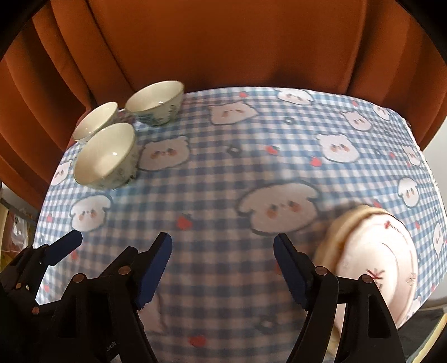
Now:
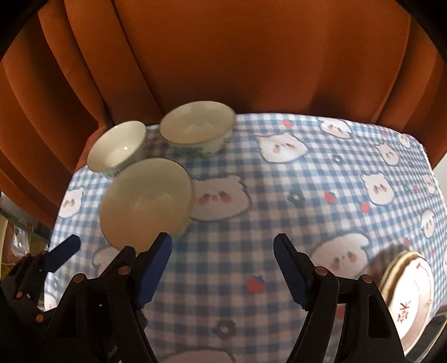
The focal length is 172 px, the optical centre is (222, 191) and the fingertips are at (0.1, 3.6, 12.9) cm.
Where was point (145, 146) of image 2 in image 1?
[116, 119]
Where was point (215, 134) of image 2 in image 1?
[164, 102]
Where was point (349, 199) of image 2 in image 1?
[296, 153]
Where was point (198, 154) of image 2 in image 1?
[152, 120]
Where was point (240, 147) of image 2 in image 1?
[193, 115]
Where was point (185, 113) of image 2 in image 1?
[148, 91]
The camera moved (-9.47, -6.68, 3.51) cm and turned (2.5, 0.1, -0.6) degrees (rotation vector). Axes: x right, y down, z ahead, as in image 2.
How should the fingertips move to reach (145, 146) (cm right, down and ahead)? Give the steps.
Match in image 1: (116, 119)
Lens distortion: too large to triangulate
Depth by eye: about 25.8 cm
Right of the camera: about -12.7 cm
Down from the camera: about -7.5 cm
Offset = (right, down, depth) - fingertips = (-12.7, -7.5, 25.8) - (0.1, 3.6, 12.9) = (-12.8, -11.1, 12.9) cm
Between the fingers? no
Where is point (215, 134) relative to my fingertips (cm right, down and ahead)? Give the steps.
Match in image 1: (164, 102)
Lens distortion: too large to triangulate
Depth by eye: about 29.3 cm
Right of the camera: about -1.2 cm
Down from the camera: about -10.1 cm
Offset = (right, down, depth) - fingertips = (-1.2, -10.1, 29.3) - (0.1, 3.6, 12.9) = (-1.3, -13.7, 16.4) cm
Between the fingers? no
